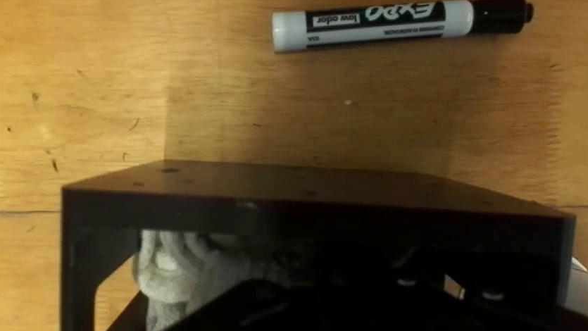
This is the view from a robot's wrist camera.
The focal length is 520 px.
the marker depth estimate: 23 cm.
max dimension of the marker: 12 cm.
